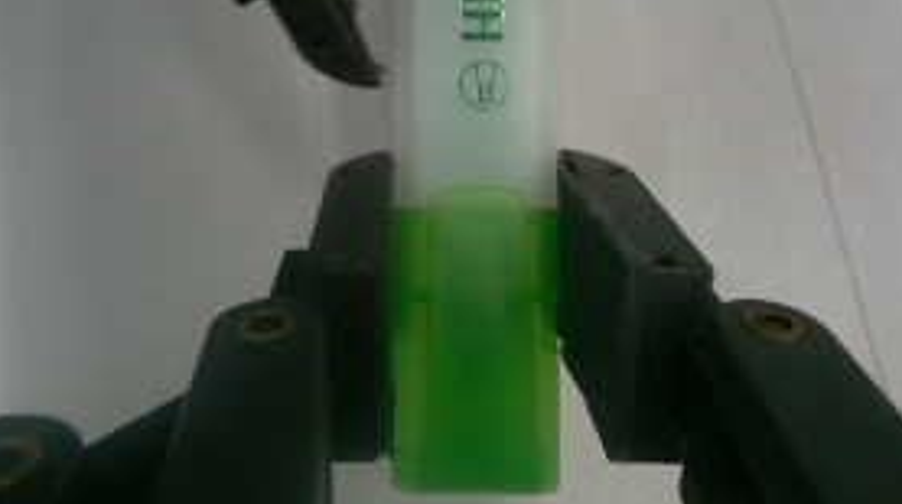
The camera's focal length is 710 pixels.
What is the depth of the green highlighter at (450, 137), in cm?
8.4
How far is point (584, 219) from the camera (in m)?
0.08
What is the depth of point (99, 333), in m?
0.15
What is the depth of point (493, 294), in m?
0.08
